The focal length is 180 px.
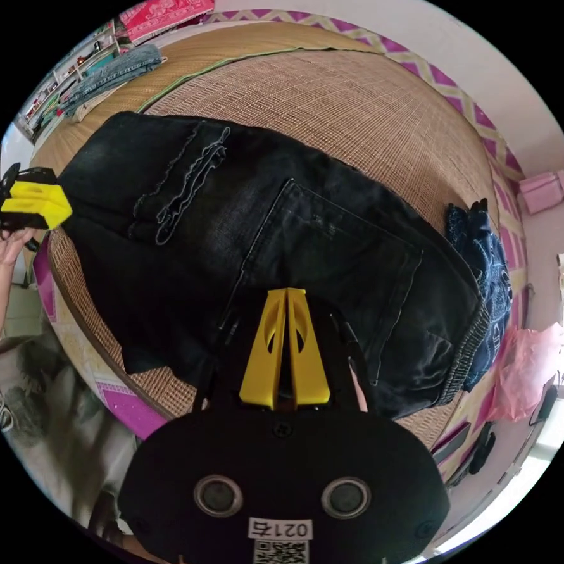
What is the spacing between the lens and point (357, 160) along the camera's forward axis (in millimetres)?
249

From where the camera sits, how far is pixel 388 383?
19.0 centimetres

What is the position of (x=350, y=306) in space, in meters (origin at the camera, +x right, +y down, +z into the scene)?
(0.078, 0.028, 0.196)

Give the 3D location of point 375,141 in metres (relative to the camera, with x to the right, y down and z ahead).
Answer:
(0.177, -0.277, 0.263)

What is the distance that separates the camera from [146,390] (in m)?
0.18

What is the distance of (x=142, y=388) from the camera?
17.7 centimetres

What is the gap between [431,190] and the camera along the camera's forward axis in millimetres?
267

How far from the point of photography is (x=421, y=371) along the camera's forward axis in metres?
0.18

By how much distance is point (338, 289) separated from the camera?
199mm

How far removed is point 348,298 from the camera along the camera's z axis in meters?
0.20

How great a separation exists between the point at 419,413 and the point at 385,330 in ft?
0.81

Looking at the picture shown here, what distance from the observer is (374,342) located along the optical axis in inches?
7.49

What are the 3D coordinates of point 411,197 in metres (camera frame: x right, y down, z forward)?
(0.229, -0.156, 0.256)
